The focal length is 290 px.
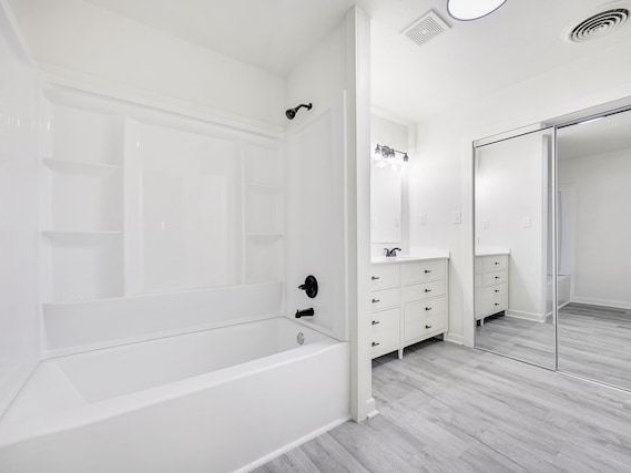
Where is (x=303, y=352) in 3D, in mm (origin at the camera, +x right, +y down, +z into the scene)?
(-63, 619, 1533)

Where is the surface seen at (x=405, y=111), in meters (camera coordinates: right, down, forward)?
(0.94, -1.30, 2.97)

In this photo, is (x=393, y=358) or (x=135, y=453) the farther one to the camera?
(x=393, y=358)

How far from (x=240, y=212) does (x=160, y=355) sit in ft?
3.33

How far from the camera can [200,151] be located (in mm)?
1933

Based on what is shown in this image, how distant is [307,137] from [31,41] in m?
1.51

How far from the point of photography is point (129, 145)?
1.67m

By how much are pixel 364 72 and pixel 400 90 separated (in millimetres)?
1083

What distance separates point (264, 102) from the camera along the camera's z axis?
2214mm

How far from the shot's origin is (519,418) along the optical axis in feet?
5.32

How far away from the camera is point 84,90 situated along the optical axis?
156 centimetres

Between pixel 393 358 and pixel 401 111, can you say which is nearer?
pixel 393 358

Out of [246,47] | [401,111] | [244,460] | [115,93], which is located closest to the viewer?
[244,460]

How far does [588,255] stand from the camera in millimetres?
2231

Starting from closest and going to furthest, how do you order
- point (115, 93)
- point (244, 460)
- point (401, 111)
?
point (244, 460) → point (115, 93) → point (401, 111)

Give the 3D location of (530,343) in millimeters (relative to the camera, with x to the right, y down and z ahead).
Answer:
(1851, 924, 2432)

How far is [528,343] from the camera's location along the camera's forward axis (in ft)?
8.03

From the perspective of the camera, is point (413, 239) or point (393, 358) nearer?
point (393, 358)

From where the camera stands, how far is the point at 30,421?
3.15 ft

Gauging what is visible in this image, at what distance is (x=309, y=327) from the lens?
1942 mm

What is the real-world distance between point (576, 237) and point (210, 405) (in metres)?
2.79

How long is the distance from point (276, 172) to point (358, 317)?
4.16ft

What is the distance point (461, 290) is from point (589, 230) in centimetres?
108
